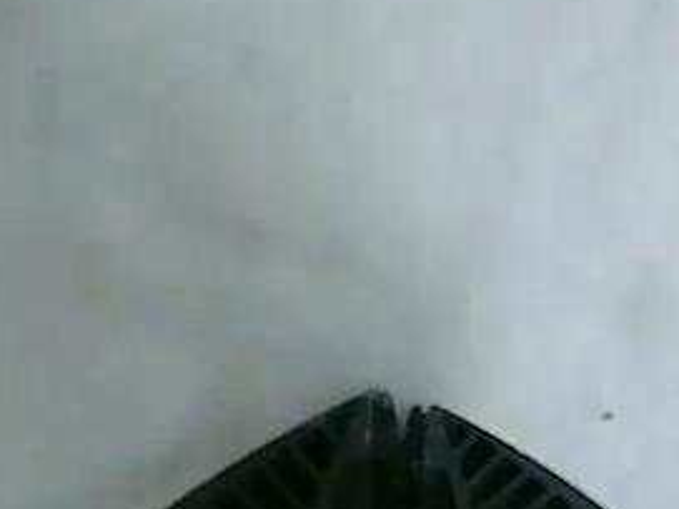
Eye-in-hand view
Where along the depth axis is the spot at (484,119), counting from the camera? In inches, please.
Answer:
5.0
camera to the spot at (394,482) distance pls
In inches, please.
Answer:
4.5
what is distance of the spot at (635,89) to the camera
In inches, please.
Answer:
5.0
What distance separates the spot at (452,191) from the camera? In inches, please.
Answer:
5.0
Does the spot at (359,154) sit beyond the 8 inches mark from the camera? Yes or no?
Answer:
no
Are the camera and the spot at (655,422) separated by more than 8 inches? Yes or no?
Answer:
no
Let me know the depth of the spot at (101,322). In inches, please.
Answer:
5.0
